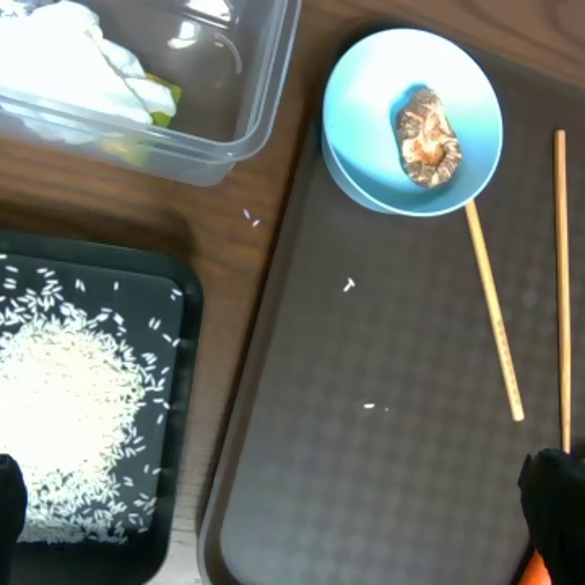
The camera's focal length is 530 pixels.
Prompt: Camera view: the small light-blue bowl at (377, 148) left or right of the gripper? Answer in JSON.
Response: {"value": "right"}

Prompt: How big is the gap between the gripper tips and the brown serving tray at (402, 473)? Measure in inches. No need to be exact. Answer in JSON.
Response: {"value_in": 11}

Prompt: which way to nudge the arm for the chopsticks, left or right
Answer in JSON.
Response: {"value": "right"}

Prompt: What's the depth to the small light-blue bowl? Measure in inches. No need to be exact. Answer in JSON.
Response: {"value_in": 14}

